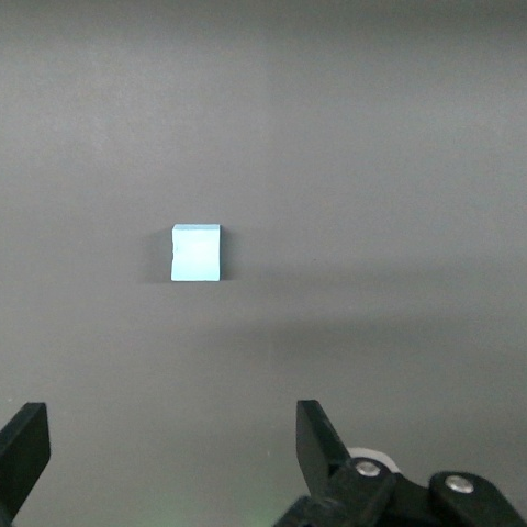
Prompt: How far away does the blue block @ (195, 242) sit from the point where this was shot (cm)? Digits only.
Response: 49.9

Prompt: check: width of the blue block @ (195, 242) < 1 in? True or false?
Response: False.

